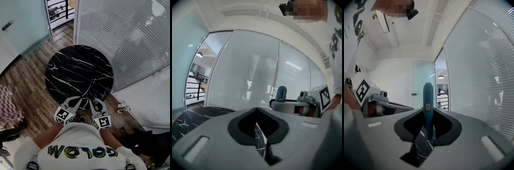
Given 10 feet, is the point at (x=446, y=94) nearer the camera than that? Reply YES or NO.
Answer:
YES
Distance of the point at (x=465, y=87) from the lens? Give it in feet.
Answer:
~2 feet
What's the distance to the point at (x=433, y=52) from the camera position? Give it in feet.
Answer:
~7 feet
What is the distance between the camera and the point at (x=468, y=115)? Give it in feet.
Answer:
~2 feet
